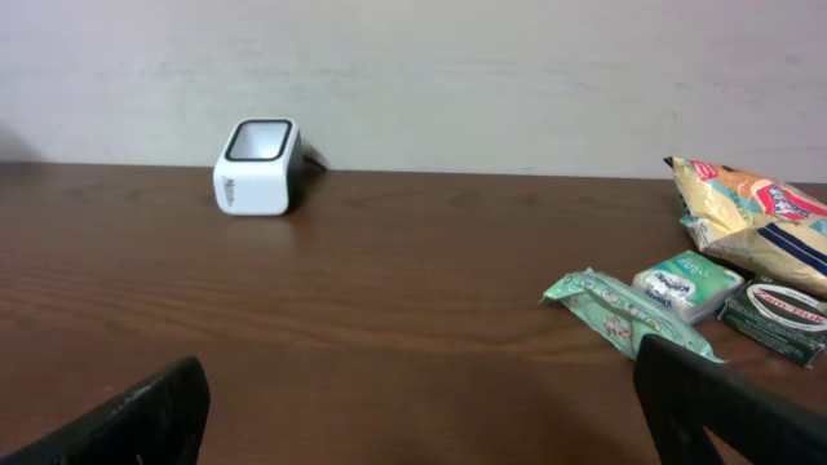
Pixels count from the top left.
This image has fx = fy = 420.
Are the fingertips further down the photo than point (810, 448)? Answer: No.
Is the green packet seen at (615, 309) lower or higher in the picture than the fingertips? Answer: Higher.
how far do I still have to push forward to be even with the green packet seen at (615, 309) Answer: ~18.1 cm.
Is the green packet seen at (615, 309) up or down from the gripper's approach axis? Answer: Down.
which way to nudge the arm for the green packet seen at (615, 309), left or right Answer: Right.
